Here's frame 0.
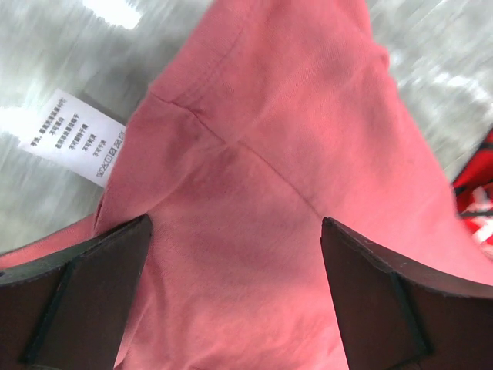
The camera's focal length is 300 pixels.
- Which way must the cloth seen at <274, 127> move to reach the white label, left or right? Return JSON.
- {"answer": "left"}
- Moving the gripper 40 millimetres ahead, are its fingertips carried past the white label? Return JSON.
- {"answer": true}
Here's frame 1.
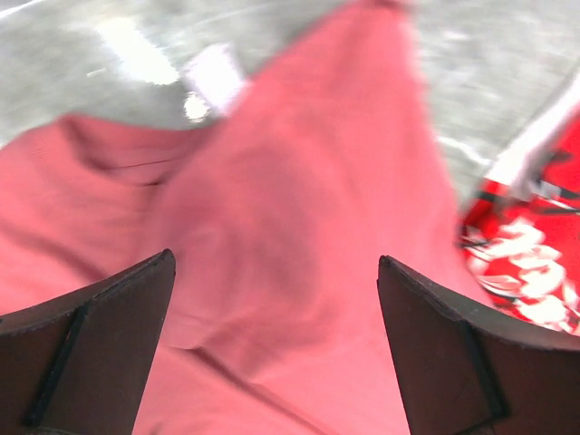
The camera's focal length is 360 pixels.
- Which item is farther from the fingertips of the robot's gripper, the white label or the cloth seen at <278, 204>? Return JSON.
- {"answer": "white label"}
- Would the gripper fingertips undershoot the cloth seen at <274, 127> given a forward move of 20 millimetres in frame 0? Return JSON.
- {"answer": true}
